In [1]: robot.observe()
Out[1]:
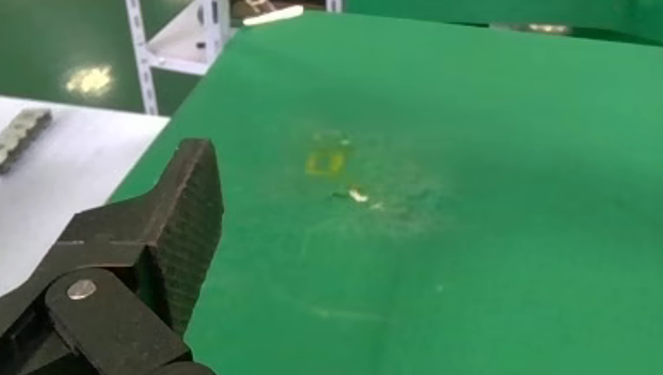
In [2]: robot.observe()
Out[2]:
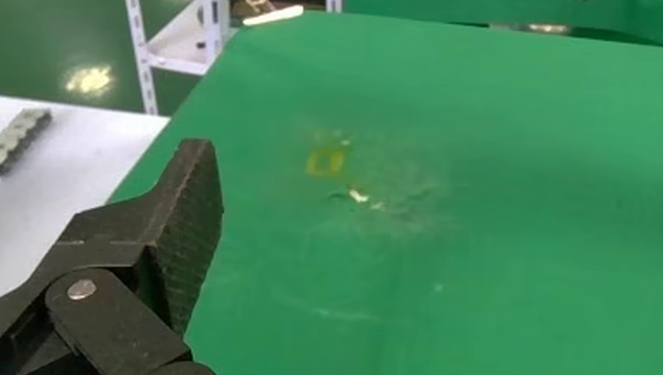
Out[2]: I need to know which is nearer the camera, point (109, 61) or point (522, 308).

point (522, 308)

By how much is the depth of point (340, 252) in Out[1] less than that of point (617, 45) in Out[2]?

10.2 inches

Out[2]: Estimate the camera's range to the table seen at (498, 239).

around 23.3 inches

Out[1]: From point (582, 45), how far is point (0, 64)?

around 77.5 inches

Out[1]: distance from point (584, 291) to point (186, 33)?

around 56.7 inches

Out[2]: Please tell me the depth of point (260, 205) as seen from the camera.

around 24.8 inches

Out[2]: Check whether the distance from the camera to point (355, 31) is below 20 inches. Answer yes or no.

no

